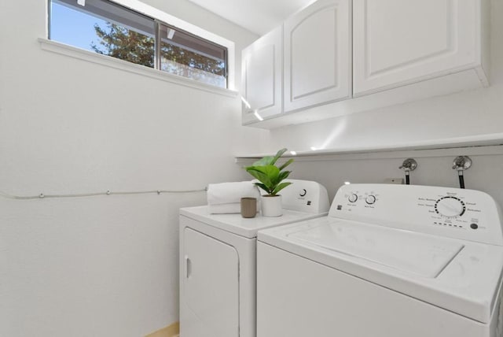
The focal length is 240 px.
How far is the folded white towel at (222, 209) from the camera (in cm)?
141.5
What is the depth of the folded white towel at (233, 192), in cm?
142.0
